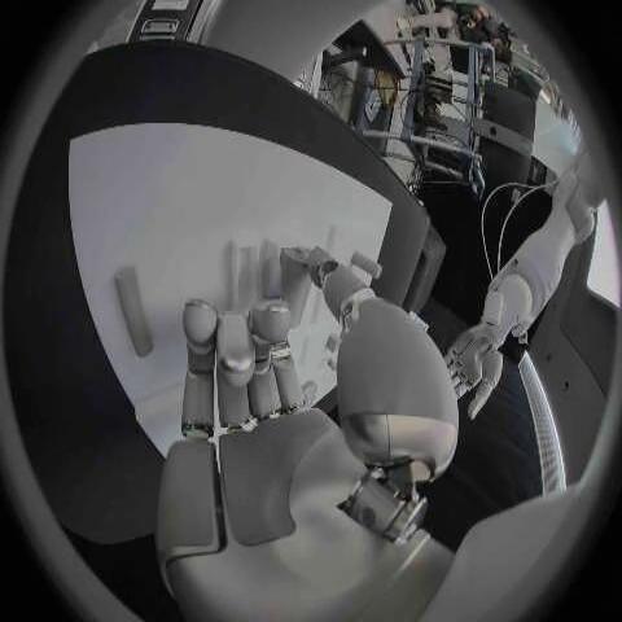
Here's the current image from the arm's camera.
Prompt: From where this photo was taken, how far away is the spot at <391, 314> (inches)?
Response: 2.8 in or so.

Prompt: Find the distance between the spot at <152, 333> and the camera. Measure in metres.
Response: I'd say 0.104 m.

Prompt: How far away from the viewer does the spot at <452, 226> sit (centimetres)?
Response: I'd estimate 203.5 cm.

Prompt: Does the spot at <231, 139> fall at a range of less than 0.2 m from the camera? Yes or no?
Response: Yes.

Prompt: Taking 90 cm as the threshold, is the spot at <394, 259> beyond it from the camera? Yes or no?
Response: No.

